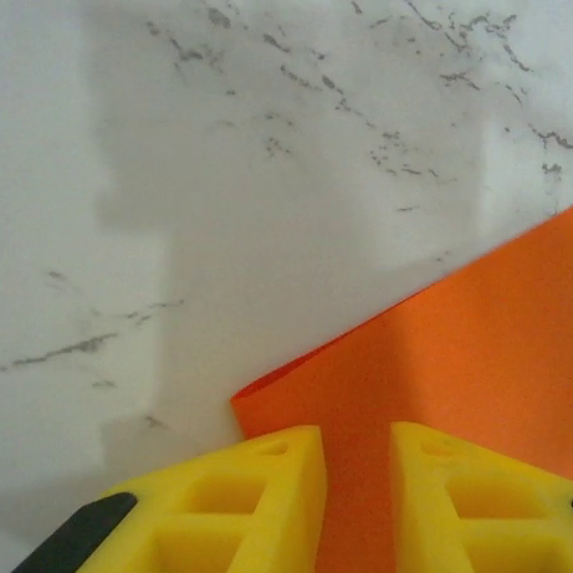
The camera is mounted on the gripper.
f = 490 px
offset to the sheet at (487, 361), gripper frame	Right: 3 centimeters; up: 0 centimeters; forward: 2 centimeters
